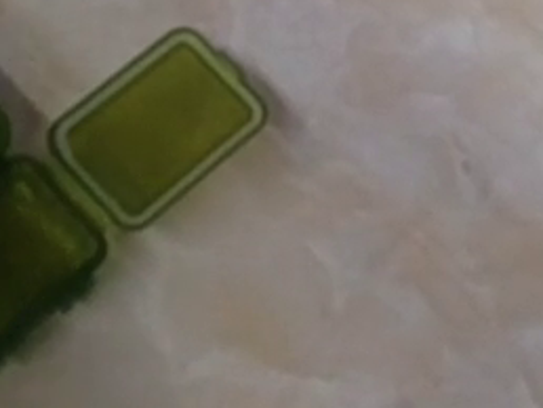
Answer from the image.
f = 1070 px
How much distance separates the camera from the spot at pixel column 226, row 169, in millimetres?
247 mm
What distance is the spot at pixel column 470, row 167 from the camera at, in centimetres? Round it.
26 cm
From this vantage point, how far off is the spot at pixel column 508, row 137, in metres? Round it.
0.27 m
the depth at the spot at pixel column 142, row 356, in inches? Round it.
9 in
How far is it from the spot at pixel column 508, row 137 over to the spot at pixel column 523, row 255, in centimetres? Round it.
3 cm
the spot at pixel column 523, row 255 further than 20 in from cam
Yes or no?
no
